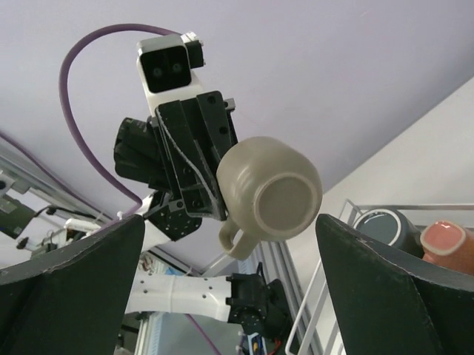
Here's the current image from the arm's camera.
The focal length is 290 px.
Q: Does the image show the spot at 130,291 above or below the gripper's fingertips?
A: In the image, the spot at 130,291 is below the gripper's fingertips.
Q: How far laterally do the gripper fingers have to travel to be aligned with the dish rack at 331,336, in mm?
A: 161mm to the right to line up with the dish rack at 331,336.
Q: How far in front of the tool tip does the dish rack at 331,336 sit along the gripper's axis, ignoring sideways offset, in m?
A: It's 0.027m.
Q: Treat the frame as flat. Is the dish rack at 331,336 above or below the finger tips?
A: In the frame, the dish rack at 331,336 is below the finger tips.
